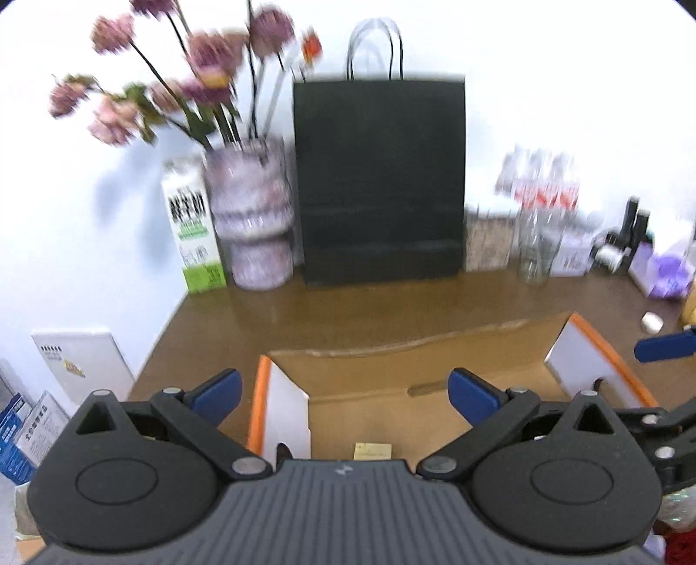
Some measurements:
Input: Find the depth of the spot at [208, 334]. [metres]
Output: 0.435 metres or so.
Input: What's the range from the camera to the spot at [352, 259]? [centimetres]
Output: It's 51.3 centimetres away.
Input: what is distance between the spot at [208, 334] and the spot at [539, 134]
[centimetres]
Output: My estimate is 70.8 centimetres.
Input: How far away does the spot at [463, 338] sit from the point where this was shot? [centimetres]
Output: Roughly 29.6 centimetres from the viewpoint.
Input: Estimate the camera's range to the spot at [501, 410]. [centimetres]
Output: The spot at [501, 410] sits about 8.2 centimetres away.
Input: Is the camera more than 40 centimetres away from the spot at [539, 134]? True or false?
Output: true
